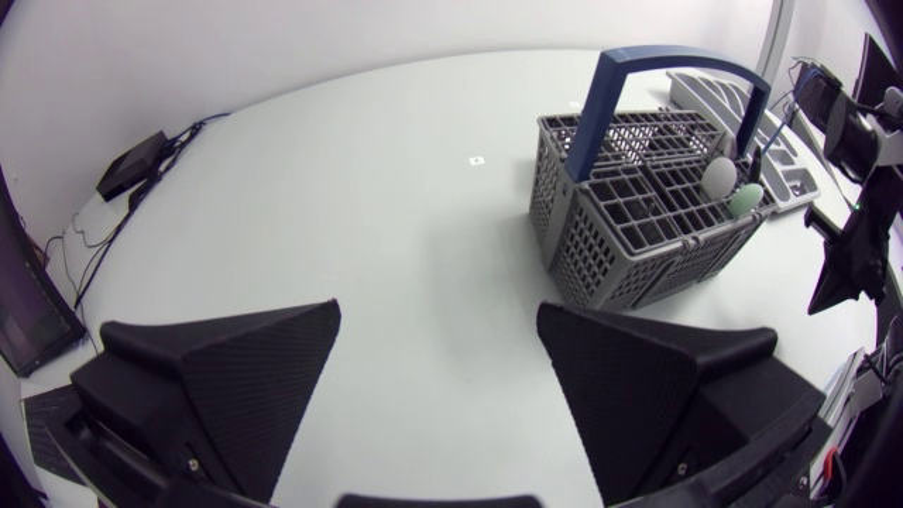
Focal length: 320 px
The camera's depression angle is 56°.
